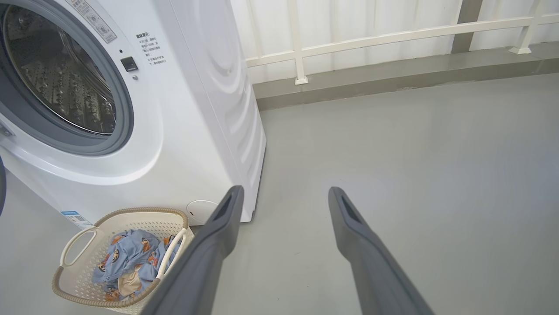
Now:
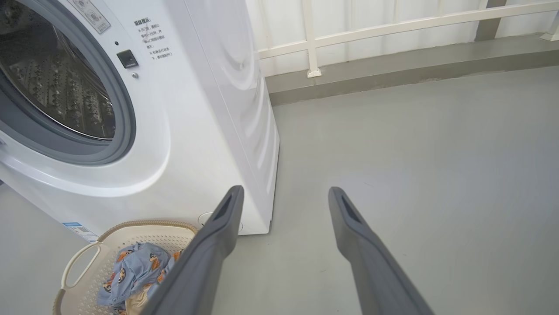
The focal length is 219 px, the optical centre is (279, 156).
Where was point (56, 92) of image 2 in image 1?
[60, 91]
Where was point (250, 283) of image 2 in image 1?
[231, 265]
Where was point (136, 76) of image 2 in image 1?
[136, 78]
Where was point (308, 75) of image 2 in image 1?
[296, 82]
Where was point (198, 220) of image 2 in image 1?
[187, 207]
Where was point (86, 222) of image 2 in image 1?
[83, 211]
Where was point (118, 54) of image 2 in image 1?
[121, 60]
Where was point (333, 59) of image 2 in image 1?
[320, 68]
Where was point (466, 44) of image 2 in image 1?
[443, 56]
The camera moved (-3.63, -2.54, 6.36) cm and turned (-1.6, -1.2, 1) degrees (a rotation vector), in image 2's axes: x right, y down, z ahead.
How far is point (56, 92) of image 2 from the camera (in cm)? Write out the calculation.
In image 1: (60, 91)
Lens distortion: too large to triangulate
Depth by eye ~ 47.9 cm
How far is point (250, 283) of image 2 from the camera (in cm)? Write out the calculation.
In image 1: (231, 265)
Lens distortion: small
Without the rotation = (231, 265) rotated by (1.6, 1.2, -1) degrees = (238, 258)
Shift in y = 258 - 283 = -25 px
Pixels from centre = 258 - 156 = 102 px
Depth = (focal length * move down - pixels from centre * move ahead) / shift = (219 * (-2.54) - 102 * 6.36) / (-25) = (-556.26 - 648.72) / (-25) = -1204.98 / (-25) = 48.2 cm
